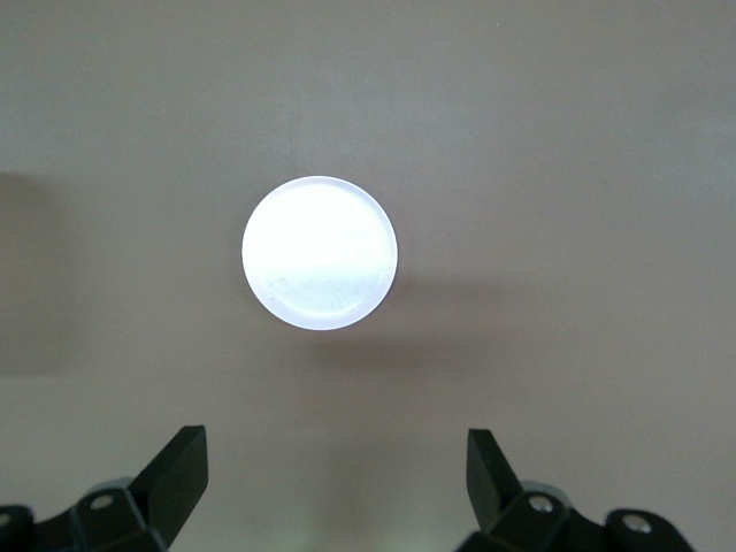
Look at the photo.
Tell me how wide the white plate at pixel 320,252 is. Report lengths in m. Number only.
0.187
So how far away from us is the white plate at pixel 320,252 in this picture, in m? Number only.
0.544
